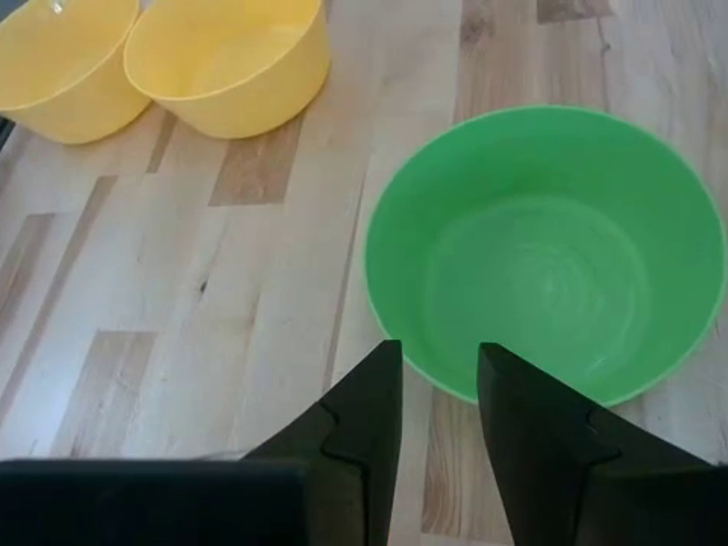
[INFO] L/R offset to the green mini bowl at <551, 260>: Right by 55 mm.
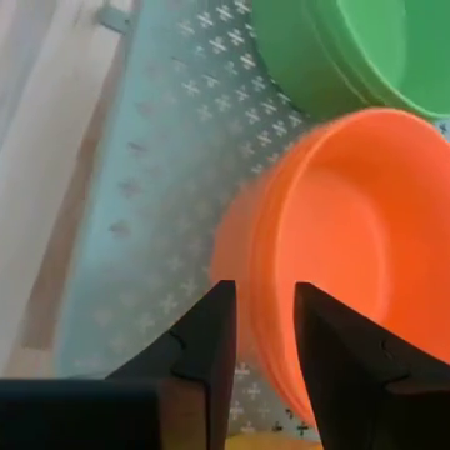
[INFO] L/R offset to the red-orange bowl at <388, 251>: Right by 68 mm.
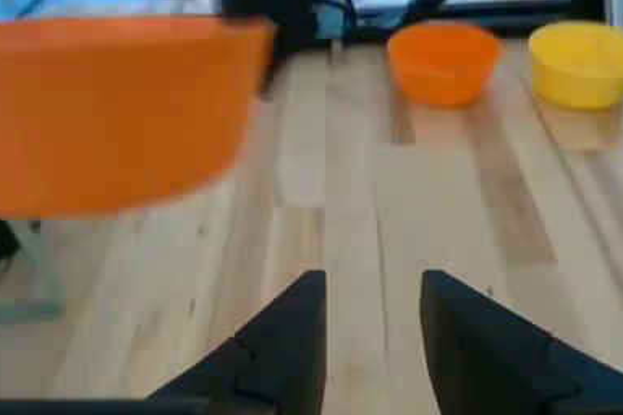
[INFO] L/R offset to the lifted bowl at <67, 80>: Left by 65 mm.
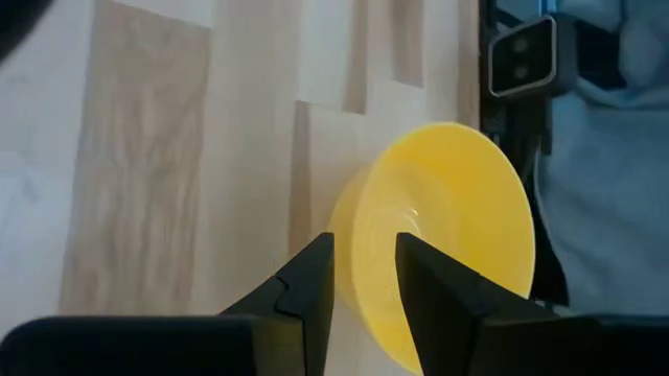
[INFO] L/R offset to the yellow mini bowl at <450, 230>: Right by 60 mm.
